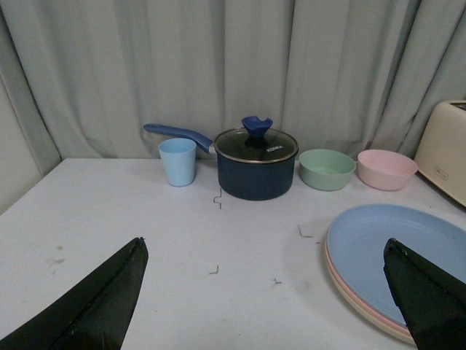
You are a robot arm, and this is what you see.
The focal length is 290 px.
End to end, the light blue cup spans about 103 mm.
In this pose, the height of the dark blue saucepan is 132 mm.
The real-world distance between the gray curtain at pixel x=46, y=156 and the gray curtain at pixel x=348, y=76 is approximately 687 mm.
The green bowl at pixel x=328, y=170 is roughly 109 mm across.
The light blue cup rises 83 mm from the table.
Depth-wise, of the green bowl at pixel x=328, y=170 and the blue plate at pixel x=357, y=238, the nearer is the blue plate.
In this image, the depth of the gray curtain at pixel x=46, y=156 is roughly 660 mm.
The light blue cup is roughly 64 mm across.
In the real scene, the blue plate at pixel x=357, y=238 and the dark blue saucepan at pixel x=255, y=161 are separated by 210 mm, point to point.
